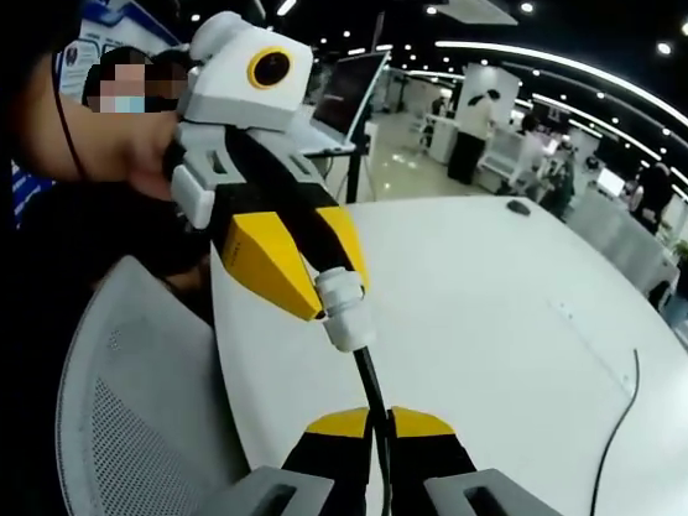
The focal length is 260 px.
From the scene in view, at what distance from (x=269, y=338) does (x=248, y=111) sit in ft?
0.897

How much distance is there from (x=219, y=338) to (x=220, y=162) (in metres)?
0.276

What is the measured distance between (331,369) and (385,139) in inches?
188.36

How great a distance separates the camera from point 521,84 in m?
3.667

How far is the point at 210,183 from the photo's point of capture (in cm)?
10.0

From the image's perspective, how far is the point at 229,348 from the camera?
30.4 cm

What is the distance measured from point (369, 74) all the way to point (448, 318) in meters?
0.513

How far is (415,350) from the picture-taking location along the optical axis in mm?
322

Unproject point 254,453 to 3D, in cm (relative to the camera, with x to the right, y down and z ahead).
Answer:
(-9.9, 19.6, 20.2)

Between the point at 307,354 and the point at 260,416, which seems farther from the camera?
the point at 307,354

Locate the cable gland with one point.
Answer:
[343,306]

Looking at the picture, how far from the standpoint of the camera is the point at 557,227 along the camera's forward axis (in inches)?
29.94

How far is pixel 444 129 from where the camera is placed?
3436 mm

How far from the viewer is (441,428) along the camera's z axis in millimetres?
72

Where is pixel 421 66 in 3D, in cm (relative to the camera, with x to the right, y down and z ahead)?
(159.5, -443.7, 460.8)

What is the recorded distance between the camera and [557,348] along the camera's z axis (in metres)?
0.320

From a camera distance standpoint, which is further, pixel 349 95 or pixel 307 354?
pixel 349 95

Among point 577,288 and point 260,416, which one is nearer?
point 260,416
